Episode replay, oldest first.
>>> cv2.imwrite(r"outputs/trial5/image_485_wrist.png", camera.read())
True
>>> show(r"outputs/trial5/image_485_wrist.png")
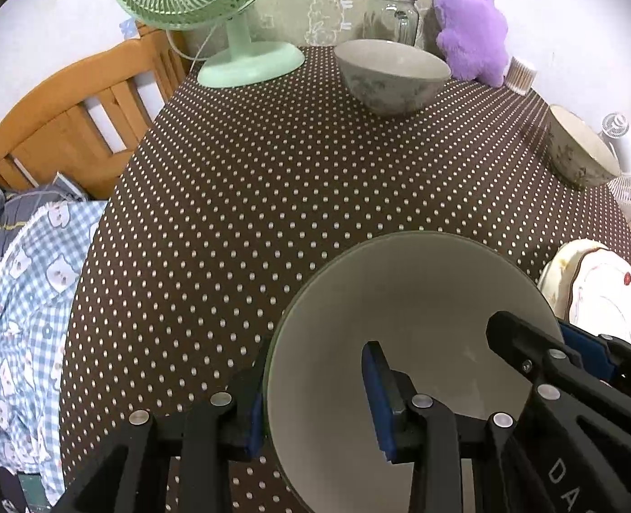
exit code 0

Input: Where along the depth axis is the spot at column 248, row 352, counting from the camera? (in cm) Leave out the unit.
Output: 16.1
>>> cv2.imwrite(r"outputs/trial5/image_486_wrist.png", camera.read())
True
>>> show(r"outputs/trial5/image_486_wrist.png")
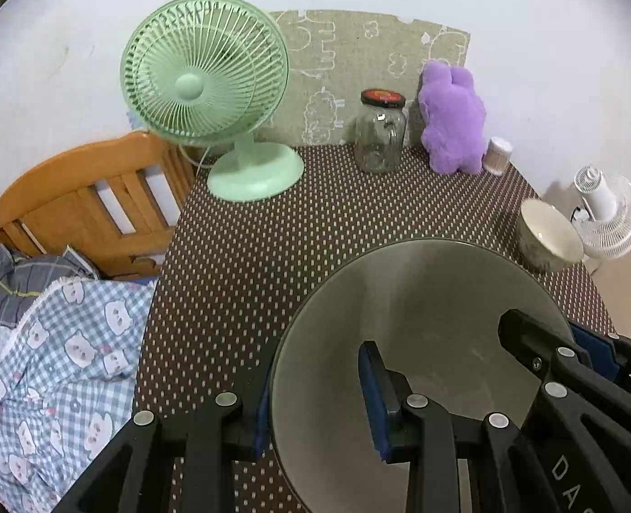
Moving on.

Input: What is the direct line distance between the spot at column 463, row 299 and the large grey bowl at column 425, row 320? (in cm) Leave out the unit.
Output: 2.1
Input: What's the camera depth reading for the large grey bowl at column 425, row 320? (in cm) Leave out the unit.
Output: 12.4
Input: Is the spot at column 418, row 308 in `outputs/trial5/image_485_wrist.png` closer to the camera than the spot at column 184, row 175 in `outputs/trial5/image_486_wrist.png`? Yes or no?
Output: yes
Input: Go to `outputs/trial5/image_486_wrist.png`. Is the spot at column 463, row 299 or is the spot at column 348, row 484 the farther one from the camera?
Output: spot at column 463, row 299
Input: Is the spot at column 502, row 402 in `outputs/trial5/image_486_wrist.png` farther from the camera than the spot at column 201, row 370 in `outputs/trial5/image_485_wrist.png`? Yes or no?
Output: no
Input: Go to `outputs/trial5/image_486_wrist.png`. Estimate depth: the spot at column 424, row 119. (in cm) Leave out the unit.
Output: 44.6
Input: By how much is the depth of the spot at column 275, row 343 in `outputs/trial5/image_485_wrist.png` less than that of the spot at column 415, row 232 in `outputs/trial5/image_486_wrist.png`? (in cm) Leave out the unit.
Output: 28.7
